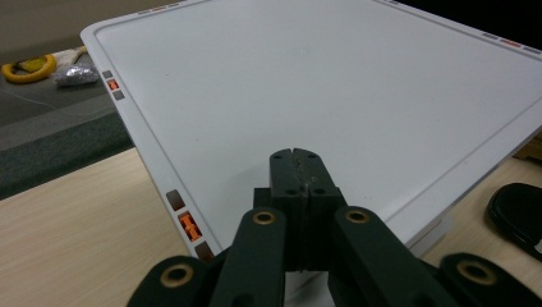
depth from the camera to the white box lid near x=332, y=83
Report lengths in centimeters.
about 16.2 cm

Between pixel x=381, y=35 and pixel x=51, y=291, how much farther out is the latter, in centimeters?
about 4.4 cm

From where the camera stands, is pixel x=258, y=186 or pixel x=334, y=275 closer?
pixel x=334, y=275

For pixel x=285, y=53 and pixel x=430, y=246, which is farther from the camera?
pixel x=430, y=246

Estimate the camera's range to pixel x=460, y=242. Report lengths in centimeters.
about 27.6 cm

